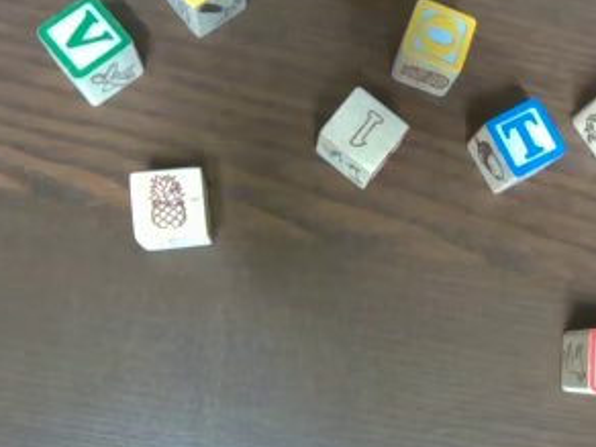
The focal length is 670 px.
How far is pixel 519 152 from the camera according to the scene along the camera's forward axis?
0.994ft

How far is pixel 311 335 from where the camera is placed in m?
0.312

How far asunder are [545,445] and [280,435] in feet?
0.423

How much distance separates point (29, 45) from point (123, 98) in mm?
51

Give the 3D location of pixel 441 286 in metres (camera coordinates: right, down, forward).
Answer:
(0.071, 0.031, 0.320)

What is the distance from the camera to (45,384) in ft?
0.994

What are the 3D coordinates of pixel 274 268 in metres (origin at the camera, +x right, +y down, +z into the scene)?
(-0.010, 0.022, 0.318)

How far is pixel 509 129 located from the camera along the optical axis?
0.305m

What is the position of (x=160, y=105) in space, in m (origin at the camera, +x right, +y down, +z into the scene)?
(-0.065, -0.056, 0.332)

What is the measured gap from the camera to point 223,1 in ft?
1.058

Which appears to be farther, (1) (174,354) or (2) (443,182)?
(2) (443,182)

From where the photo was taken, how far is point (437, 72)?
12.49 inches

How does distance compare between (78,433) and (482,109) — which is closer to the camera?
(78,433)

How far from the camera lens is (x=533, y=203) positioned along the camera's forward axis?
330 millimetres

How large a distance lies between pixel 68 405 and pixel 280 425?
0.096m

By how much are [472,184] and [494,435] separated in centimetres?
12.4

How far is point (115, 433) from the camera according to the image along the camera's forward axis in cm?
30.0

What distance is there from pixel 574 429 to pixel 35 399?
25.4 centimetres

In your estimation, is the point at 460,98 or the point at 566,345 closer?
the point at 566,345

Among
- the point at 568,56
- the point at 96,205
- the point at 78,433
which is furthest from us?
the point at 568,56

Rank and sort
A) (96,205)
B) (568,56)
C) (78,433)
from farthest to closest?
(568,56)
(96,205)
(78,433)

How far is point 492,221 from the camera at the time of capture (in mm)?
327
